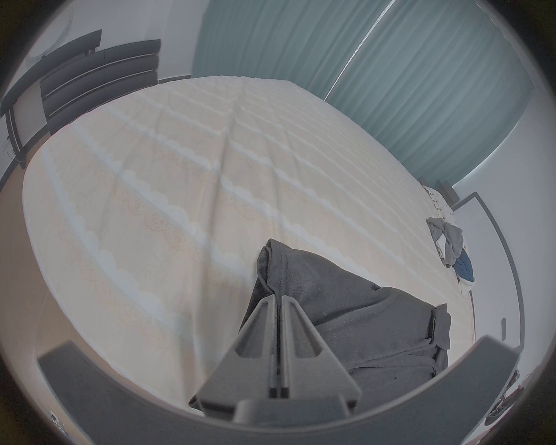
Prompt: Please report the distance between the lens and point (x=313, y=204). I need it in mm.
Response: 221 mm from the camera.

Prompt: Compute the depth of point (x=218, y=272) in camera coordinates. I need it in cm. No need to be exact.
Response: Looks like 12 cm.

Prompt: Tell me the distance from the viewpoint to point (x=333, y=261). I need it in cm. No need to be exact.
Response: About 18 cm from the camera.

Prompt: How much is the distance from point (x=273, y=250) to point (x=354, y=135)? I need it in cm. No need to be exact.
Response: Best guess: 78 cm.

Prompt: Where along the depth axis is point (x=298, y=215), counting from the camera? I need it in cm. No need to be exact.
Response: Its depth is about 20 cm.

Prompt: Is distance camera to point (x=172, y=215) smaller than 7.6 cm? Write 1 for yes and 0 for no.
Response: 0

